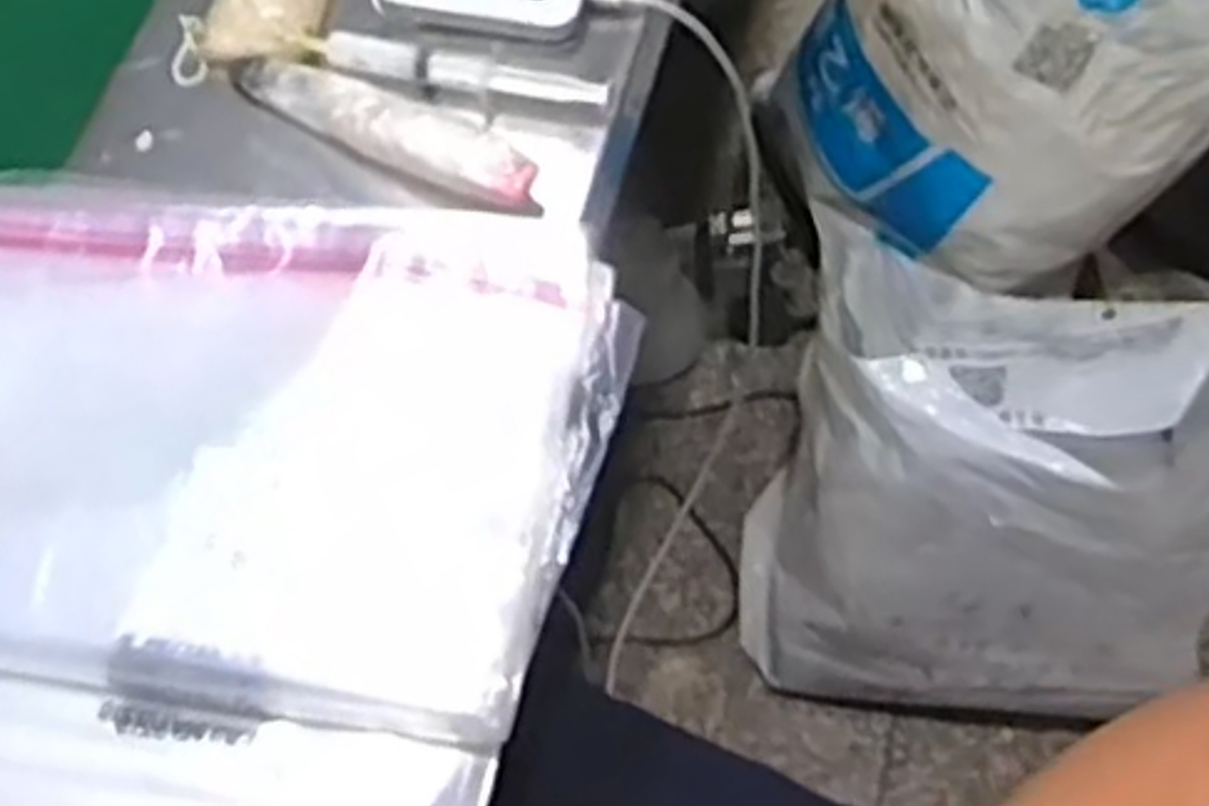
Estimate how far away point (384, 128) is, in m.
0.646
